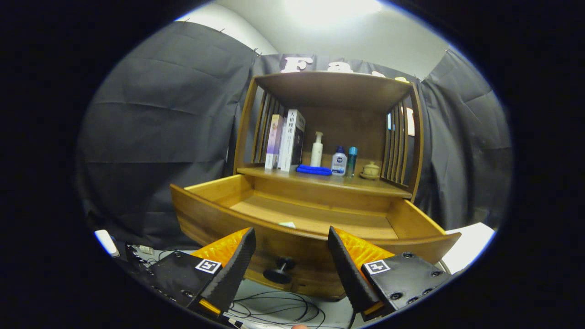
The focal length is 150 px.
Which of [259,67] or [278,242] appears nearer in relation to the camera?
[278,242]

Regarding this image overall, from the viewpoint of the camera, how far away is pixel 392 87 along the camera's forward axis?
354 mm

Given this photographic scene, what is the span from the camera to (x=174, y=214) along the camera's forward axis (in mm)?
680

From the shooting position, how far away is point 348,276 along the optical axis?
74mm

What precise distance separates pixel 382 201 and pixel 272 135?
47.4cm

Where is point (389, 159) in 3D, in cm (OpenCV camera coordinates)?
(40.9, -5.4, 56.2)

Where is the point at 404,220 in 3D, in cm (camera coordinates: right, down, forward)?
(27.4, 14.3, 28.3)

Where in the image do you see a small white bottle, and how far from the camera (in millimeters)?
(339, 161), 594 millimeters

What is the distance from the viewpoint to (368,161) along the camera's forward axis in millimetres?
670

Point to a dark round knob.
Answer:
(279, 270)

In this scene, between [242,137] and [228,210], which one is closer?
[228,210]

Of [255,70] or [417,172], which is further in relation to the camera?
[255,70]

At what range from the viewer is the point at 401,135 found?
0.445 m

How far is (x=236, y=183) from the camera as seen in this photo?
1.414 feet

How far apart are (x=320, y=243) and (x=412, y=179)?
0.352 meters

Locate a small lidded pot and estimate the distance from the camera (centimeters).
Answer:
(370, 170), 57.8 centimeters

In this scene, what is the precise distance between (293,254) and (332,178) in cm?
35.8

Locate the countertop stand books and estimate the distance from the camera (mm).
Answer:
(286, 140), 548 mm

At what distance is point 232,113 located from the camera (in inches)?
37.05

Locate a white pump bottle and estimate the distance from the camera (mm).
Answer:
(316, 150), 622 mm

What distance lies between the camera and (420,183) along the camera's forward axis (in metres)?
0.877

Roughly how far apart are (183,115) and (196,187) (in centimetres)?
69.9
